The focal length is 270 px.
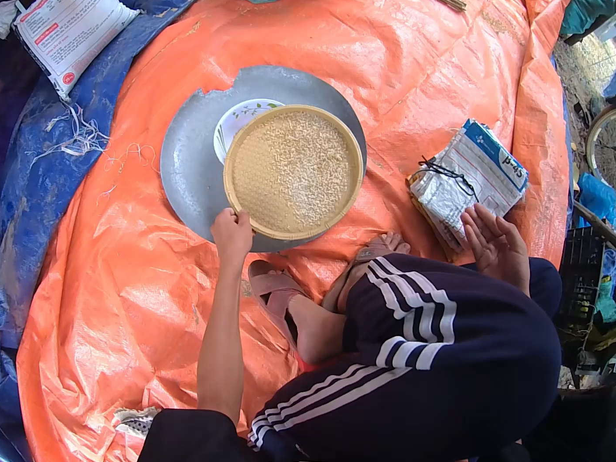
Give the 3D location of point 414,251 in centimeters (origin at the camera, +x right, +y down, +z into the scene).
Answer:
(26.6, 5.1, 63.5)

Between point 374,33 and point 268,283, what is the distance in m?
0.811

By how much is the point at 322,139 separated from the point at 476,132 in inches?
14.10

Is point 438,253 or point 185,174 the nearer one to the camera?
point 185,174

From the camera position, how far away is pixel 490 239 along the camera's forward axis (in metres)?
0.332

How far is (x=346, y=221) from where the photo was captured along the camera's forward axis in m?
0.629

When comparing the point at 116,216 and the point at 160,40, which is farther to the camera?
the point at 160,40

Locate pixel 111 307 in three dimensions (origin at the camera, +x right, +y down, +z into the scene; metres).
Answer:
(-0.513, 0.206, 0.553)

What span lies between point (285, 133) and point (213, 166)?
21.8 cm

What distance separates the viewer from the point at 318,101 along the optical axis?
649 mm

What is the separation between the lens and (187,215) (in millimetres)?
566

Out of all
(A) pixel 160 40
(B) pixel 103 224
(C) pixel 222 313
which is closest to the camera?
(C) pixel 222 313

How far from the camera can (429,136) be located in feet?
2.184

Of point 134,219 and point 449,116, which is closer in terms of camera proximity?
point 134,219

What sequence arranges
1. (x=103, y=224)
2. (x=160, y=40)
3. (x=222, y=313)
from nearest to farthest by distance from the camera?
1. (x=222, y=313)
2. (x=103, y=224)
3. (x=160, y=40)

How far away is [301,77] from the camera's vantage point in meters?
0.631

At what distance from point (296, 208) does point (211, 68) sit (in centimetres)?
48.0

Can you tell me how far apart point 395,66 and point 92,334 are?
115.6 cm

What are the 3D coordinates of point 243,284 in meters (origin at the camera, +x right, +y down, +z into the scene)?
(-0.157, 0.132, 0.642)

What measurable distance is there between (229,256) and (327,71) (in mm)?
573

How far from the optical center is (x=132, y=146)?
59.4 cm

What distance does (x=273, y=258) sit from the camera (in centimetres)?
62.1

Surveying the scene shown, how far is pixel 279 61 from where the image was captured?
0.642 meters
